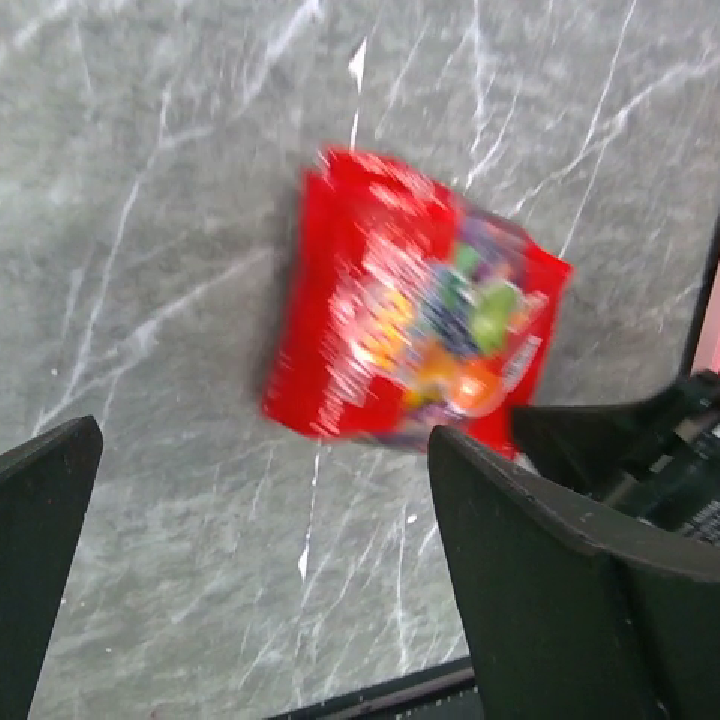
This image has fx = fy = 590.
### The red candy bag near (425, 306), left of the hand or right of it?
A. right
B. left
A

